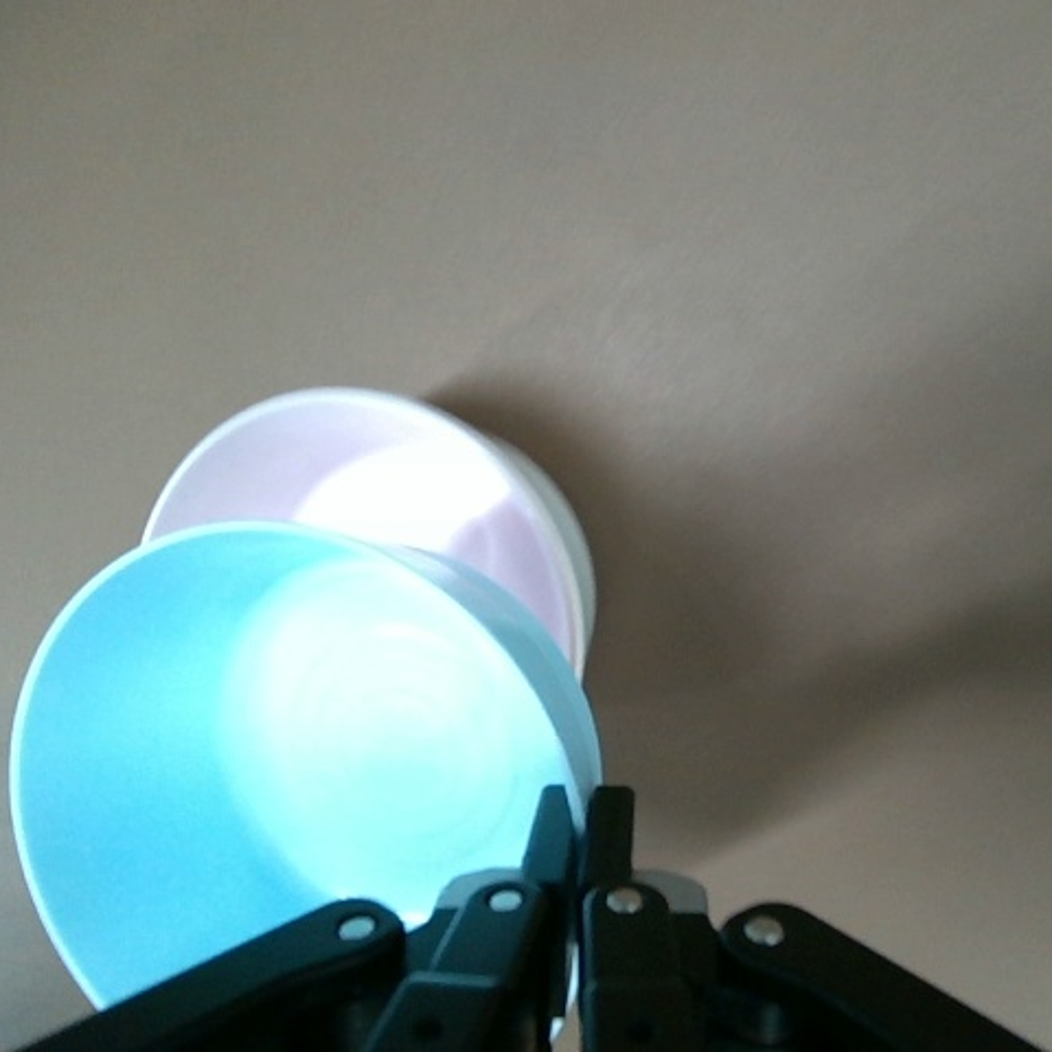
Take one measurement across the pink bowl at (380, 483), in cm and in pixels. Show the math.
Physical size: about 11.3 cm
Edge pixels: (196, 446), (593, 570)
Size in the image = sqrt((593 - 196)^2 + (570 - 446)^2) = 416 px
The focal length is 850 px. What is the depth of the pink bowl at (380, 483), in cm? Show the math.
Depth = focal length * physical size / size in the image = 850 * 11.3 / 416 = 23.1 cm
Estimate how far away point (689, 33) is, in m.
0.223
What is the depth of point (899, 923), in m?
0.247
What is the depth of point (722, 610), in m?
0.246
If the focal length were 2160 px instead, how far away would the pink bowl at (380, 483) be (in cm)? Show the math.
Depth = focal length * physical size / size in the image = 2160 * 11.3 / 416 = 58.7 cm
